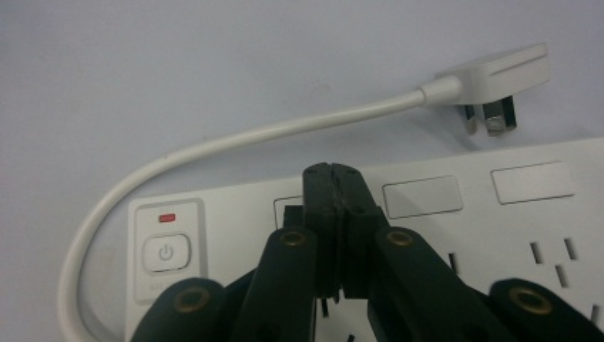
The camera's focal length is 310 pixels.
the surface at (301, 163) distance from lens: 15.6 cm
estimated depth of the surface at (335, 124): 13.4 cm
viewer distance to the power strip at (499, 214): 11.8 cm
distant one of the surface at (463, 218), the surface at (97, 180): the surface at (97, 180)
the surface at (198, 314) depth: 5.4 cm
